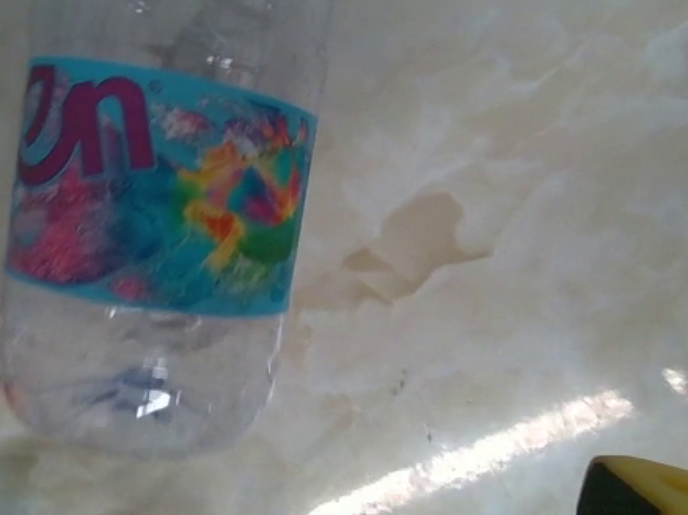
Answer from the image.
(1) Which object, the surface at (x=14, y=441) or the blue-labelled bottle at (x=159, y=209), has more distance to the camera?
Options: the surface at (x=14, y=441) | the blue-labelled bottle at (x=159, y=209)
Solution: the surface at (x=14, y=441)
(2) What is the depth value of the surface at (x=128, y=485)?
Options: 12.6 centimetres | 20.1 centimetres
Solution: 20.1 centimetres
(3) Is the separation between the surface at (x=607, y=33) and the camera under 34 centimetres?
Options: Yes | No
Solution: Yes
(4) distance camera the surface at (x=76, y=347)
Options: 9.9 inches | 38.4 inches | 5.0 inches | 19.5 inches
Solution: 5.0 inches
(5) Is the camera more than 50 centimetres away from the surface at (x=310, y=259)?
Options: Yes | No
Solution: No
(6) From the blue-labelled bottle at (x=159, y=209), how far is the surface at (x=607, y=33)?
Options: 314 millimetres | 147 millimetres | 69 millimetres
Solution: 147 millimetres
